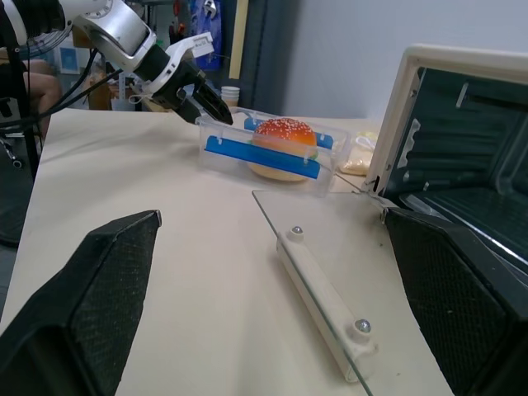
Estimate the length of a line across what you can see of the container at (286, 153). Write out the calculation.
Physical size ≈ 17.2 cm
Edges: (201, 135), (336, 164)
Size in pixels = sqrt((336 - 201)^2 + (164 - 135)^2) = 138 px
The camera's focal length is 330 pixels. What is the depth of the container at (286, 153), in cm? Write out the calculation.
Distance = focal length * physical size / size in pixels = 330 * 17.2 / 138 = 41.1 cm
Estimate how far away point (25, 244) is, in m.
0.257
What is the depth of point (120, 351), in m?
0.071
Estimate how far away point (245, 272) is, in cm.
27.1
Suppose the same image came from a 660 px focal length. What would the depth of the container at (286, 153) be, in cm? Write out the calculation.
Distance = focal length * physical size / size in pixels = 660 * 17.2 / 138 = 82.3 cm
